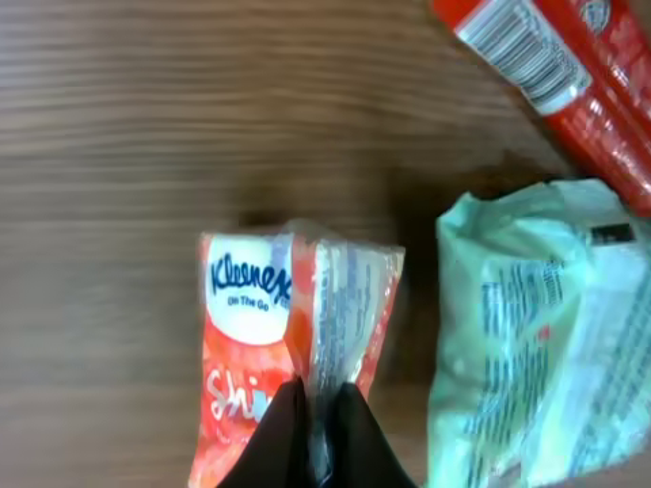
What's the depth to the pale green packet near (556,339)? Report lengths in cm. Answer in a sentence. From the lens, the pale green packet near (556,339) is about 11.5 centimetres away.
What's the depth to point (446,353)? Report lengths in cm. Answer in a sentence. From the lens, point (446,353) is about 12.3 centimetres away.
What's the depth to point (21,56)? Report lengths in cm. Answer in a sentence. From the lens, point (21,56) is about 10.9 centimetres away.
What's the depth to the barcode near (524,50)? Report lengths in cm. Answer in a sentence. From the lens, the barcode near (524,50) is about 10.8 centimetres away.
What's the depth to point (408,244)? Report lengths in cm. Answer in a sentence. From the lens, point (408,244) is about 13.9 centimetres away.
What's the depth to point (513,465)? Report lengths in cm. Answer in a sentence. From the lens, point (513,465) is about 12.4 centimetres away.
